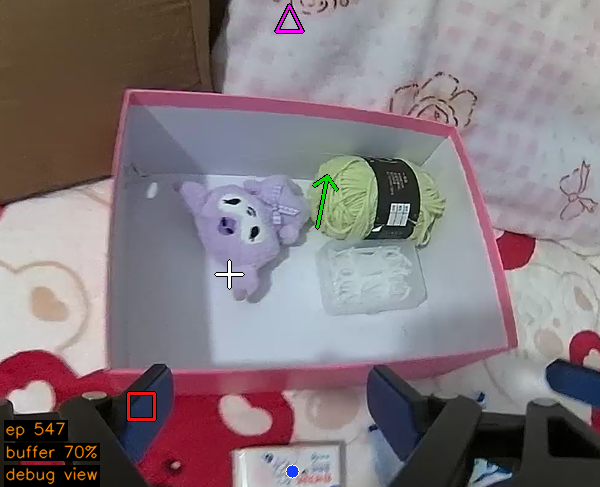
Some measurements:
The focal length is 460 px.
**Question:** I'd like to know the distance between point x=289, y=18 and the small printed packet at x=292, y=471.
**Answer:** That's roughly 35.7 cm.

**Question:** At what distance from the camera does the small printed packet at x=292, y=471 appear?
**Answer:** Estimated at 31.0 cm.

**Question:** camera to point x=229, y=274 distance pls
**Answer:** Its depth is about 38.3 cm.

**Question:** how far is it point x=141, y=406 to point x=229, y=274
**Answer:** Looks like 28.0 cm.

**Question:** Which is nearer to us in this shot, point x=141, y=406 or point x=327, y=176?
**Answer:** Point x=141, y=406 is nearer the lens.

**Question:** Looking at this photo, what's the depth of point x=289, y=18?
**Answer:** I'd estimate 34.6 cm.

